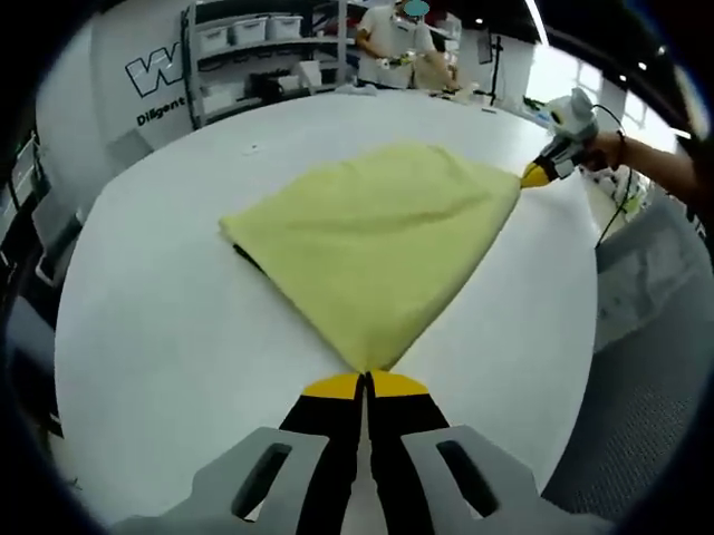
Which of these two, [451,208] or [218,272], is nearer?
[218,272]

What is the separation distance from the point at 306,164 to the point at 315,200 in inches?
4.80

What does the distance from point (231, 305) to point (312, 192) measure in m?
0.150

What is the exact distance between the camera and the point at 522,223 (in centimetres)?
24.0

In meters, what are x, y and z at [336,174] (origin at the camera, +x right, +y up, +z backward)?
(-0.033, 0.118, -0.283)

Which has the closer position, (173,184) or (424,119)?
(173,184)

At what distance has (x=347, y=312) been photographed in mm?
148

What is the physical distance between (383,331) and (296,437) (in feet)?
0.295

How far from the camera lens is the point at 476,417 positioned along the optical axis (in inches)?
4.32

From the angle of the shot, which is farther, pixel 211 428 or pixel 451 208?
pixel 451 208

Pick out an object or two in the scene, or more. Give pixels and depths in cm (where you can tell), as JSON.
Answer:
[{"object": "person", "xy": [396, 39]}, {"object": "yellow garment", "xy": [374, 240], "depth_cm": 19.4}]

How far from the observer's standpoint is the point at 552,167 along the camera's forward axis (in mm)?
247

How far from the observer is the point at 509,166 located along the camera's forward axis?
1.211 feet

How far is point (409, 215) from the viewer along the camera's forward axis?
216 millimetres

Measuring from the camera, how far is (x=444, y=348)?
0.142 meters

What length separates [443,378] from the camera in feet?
0.423

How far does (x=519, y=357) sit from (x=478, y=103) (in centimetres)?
170.3

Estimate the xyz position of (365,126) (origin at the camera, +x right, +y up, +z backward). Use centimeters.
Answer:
(0.7, 32.1, -47.2)
